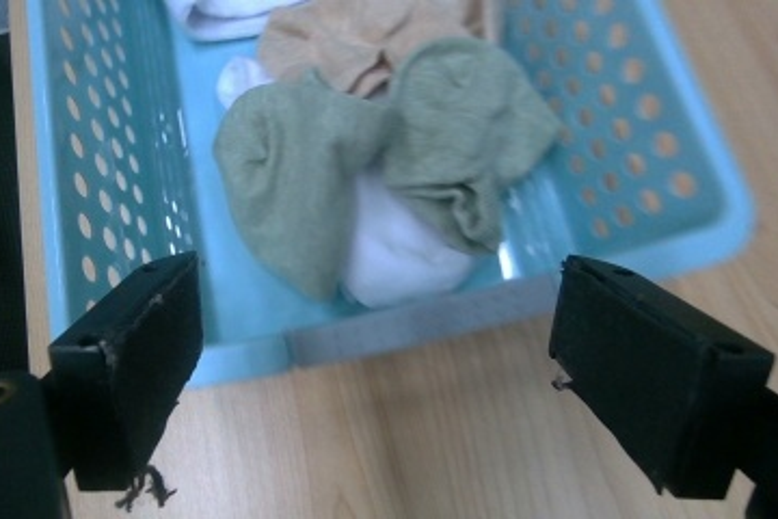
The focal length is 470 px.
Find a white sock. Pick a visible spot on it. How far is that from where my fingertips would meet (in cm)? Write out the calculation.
Where the fingertips would meet: pixel (367, 286), depth ≈ 11.2 cm
White sock: pixel (405, 267), depth ≈ 19.5 cm
Ahead = object depth − fingertip depth = 19.5 − 11.2 = 8.3 cm
Right of the fingertips ≈ 2.2 cm
Down from the fingertips ≈ -0.3 cm
Straight-line distance = √(ahead² + right² + down²) = √(8.3² + 2.2² + (-0.3)²) = 8.6 cm
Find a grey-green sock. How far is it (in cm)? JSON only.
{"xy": [303, 135], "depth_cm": 17.1}
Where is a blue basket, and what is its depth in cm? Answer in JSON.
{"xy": [634, 200], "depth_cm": 17.9}
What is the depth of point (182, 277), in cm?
8.7
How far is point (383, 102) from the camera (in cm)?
21.2
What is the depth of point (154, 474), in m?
0.199
